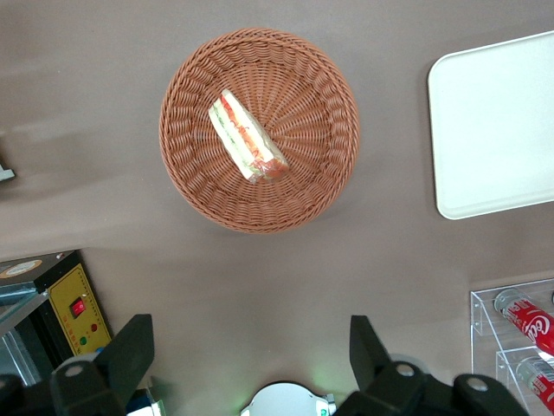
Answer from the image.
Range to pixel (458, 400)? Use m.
0.094 m

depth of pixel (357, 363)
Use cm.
13.2 cm

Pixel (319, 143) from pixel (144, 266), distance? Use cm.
38.3 cm

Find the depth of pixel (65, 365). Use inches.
4.1 in

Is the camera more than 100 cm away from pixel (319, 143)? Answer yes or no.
no

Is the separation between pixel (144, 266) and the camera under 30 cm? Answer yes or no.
no

